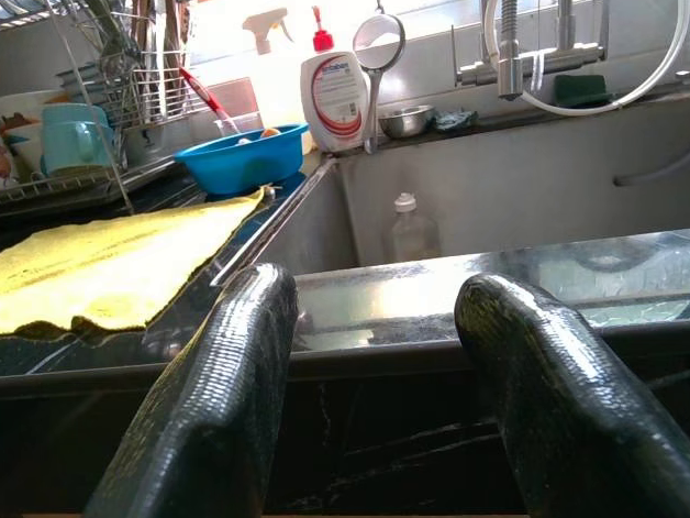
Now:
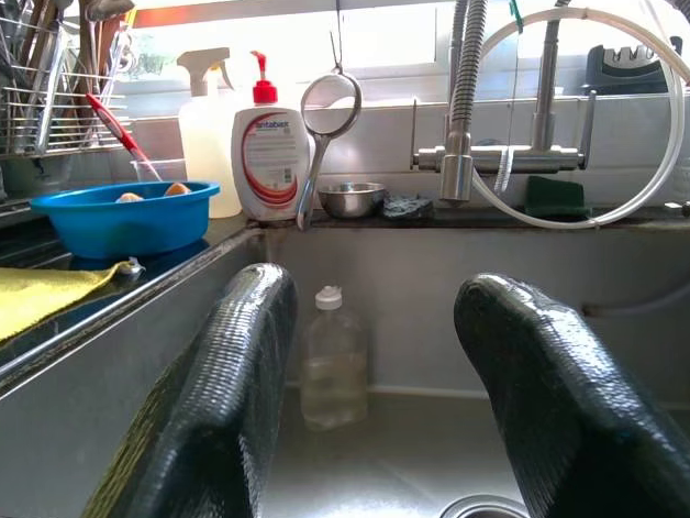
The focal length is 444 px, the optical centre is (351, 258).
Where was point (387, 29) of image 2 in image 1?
out of view
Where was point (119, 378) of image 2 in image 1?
[294, 258]
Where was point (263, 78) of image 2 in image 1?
[319, 28]
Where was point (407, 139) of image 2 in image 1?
[448, 60]
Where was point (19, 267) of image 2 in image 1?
[174, 208]
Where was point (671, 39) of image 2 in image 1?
out of view
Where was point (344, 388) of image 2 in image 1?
hidden
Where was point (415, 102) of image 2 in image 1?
[452, 27]
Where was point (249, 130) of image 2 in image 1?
[317, 75]
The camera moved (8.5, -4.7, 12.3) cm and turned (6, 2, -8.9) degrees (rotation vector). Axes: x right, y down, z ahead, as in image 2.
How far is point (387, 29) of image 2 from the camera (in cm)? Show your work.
Match in image 1: out of view, so can't triangulate
Estimated depth ≈ 60.8 cm
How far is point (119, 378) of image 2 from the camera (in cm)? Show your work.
Match in image 1: (294, 258)
Lens distortion: small
Corrected for the turn = (294, 258) rotated by (-6, -2, 8.9) degrees = (275, 294)
Disparity in x = 275 − 119 = 156 px
Pixels from centre = 275 − 351 = -76 px
Depth = (focal length × move right − pixels from centre × move ahead) / disparity = (444 × 8.5 − (-76) × 12.3) / 156 = (3774 − (-934.8)) / 156 = 4708.8 / 156 = 30.2 cm
